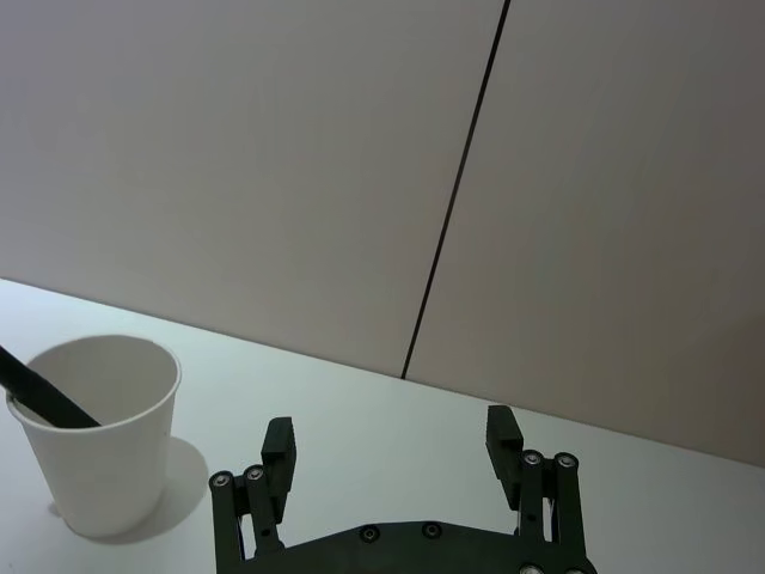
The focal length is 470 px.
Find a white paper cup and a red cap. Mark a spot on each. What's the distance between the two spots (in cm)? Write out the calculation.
White paper cup: at (101, 437), depth ≈ 24.8 cm
Red cap: at (42, 396), depth ≈ 25.0 cm
Offset in the image plane ≈ 3.9 cm
Depth offset = 25.0 − 24.8 = 0.2 cm
Distance = √(offset in the image plane² + depth offset²) = √(3.9² + 0.2²) = 3.9 cm
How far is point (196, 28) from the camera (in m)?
0.372
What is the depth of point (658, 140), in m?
0.355
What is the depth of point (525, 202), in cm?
39.3
